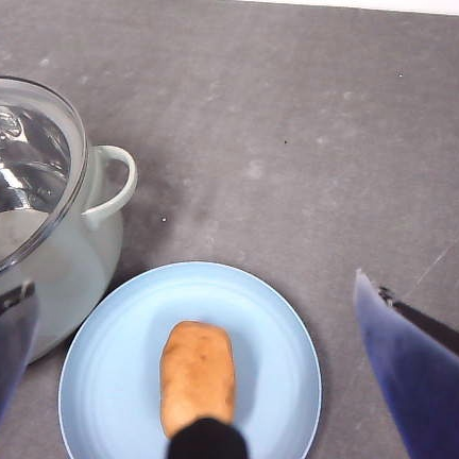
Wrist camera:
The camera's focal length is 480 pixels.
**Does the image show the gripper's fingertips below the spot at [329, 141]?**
yes

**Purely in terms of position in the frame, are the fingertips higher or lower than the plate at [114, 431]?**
higher

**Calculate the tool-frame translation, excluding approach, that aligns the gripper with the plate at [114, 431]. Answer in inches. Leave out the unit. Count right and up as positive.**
[-2.5, -8.8]

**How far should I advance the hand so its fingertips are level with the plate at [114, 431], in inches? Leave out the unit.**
6.4

